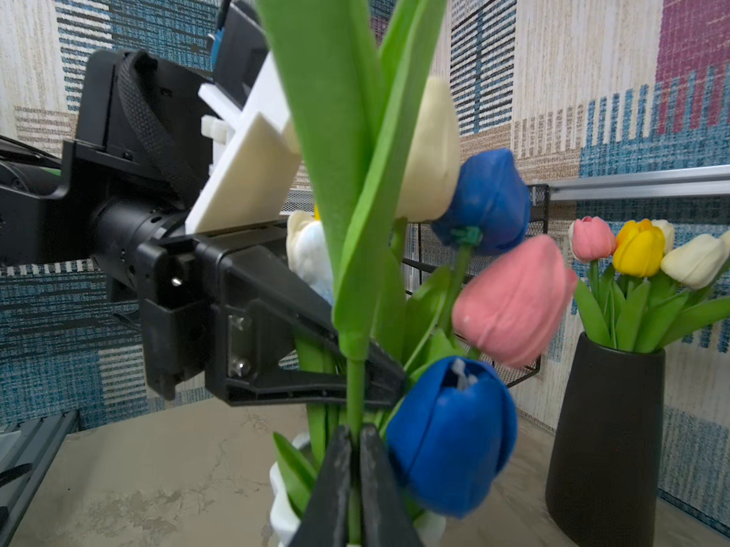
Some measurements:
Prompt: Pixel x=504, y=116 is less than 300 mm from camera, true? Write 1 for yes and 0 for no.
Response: 0

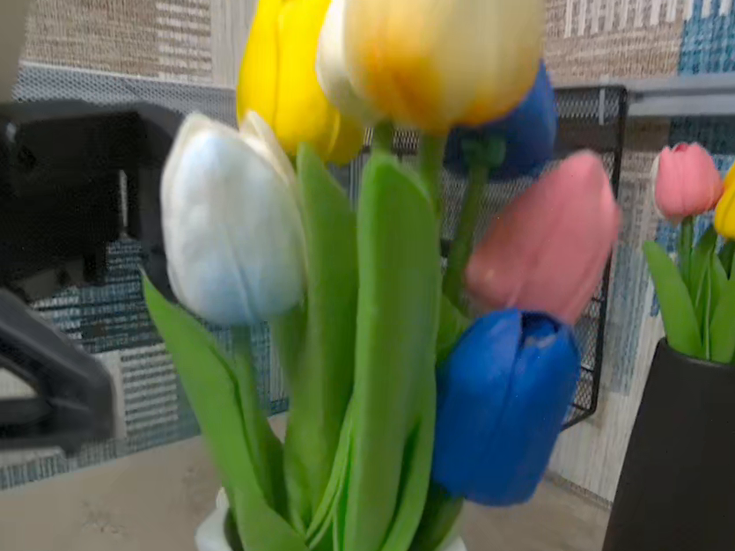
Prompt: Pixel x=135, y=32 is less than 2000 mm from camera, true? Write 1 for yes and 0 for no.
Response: 1

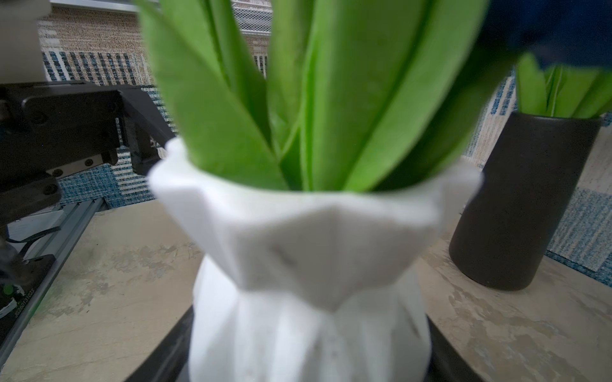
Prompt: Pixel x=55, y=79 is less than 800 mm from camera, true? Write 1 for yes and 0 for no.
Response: 1

